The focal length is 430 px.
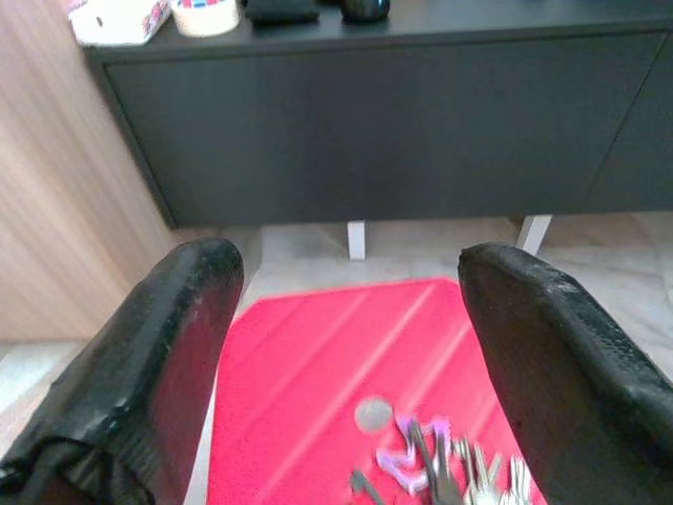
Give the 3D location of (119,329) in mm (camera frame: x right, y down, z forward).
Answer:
(-31, 12, 61)

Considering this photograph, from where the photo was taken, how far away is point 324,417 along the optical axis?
0.337 meters

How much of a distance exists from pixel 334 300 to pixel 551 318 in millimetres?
357

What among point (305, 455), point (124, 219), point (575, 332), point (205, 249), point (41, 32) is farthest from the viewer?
point (124, 219)

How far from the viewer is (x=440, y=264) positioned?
104.5 centimetres

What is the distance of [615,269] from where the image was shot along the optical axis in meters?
1.000

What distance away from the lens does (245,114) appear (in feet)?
2.062

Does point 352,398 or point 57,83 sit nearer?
point 352,398

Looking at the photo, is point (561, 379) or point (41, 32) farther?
point (41, 32)

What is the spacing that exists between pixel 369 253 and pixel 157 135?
0.593 m

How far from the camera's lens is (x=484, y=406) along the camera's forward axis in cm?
33.5

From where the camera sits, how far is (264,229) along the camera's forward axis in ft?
3.844

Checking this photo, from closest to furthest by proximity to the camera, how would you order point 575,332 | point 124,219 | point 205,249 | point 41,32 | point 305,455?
point 575,332 < point 205,249 < point 305,455 < point 41,32 < point 124,219

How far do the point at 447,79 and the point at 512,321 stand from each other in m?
0.572

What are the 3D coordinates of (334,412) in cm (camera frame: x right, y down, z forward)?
(-0.1, 13.2, 33.9)

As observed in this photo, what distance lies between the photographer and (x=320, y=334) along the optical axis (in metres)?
0.393

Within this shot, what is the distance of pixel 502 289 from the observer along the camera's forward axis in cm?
8.3

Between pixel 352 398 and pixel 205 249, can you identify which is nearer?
pixel 205 249

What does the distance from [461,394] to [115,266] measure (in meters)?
0.536

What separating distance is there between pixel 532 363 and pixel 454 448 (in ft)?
0.910

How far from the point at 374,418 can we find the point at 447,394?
0.207 feet

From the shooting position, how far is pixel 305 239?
1.137 m

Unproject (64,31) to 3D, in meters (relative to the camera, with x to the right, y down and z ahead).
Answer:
(-0.347, -0.278, 0.539)
